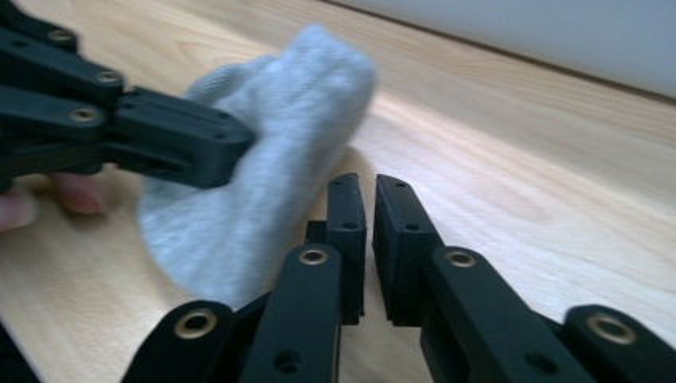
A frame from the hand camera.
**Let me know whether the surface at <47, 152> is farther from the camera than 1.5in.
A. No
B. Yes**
B

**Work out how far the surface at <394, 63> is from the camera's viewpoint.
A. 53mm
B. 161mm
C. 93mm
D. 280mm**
B

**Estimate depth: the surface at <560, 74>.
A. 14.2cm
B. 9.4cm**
A

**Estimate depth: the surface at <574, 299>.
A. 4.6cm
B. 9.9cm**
B

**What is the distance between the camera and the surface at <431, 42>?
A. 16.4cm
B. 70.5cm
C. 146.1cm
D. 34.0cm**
A

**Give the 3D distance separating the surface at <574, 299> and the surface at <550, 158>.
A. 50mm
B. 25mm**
A

